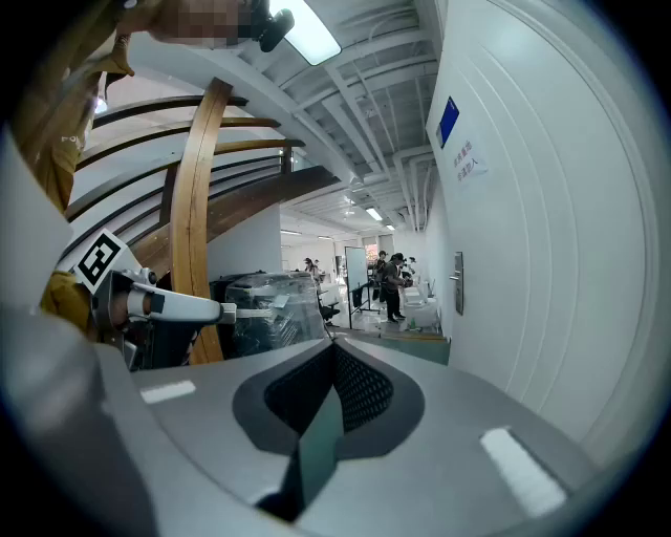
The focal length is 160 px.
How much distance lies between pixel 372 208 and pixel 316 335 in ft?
8.867

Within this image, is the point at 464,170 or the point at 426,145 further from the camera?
the point at 426,145

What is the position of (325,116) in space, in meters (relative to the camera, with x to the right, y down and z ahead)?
(-0.104, -1.427, 1.199)

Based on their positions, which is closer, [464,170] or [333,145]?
[464,170]

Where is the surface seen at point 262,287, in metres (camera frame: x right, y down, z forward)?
(-0.511, 0.160, 1.036)

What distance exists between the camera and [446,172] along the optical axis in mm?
705

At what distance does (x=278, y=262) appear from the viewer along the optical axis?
2596 mm

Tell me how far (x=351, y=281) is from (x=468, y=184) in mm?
2430

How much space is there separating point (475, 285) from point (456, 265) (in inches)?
8.02

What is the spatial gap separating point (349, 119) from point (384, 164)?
711 mm

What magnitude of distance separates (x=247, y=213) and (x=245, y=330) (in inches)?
33.15

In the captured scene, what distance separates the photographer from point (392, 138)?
131.5 cm

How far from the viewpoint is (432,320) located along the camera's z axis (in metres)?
2.587

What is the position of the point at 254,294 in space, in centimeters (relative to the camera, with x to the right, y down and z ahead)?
(-56.2, 20.2, 100.7)

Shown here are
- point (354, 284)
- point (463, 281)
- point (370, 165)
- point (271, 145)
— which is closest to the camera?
point (463, 281)

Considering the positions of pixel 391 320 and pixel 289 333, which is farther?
pixel 391 320

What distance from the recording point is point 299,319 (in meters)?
1.179

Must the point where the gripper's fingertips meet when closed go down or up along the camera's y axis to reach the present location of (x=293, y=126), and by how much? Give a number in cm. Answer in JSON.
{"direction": "up", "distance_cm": 124.3}

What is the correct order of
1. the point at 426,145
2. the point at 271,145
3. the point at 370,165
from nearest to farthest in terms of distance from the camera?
the point at 271,145 < the point at 426,145 < the point at 370,165

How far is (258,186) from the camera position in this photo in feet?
3.241

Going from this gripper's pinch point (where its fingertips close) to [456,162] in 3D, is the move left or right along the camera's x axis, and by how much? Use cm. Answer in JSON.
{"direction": "right", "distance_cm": 58.0}

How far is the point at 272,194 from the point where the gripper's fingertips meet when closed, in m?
1.232

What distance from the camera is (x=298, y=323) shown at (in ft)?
3.821

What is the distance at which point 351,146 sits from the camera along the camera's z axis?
165.2cm

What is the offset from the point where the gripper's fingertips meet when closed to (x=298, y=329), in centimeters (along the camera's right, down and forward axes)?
(-28.7, 45.1, 105.1)

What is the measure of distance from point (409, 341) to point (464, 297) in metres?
1.742

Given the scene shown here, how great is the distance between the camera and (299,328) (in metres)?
1.168
